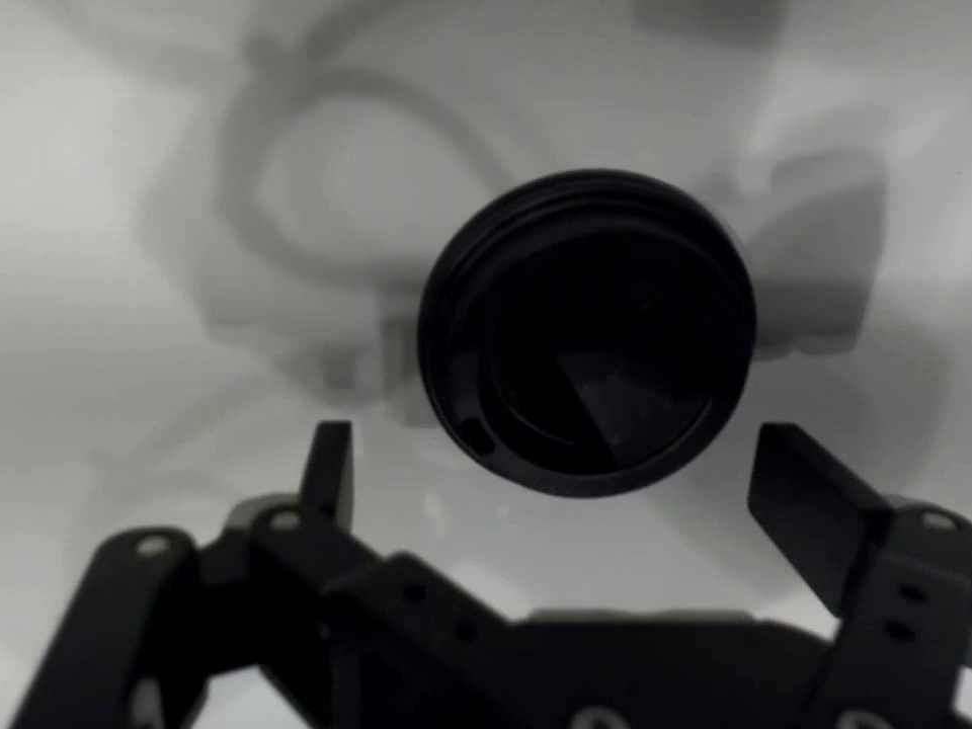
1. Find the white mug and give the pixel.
no white mug in view
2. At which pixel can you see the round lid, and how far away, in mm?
(586, 334), 154 millimeters
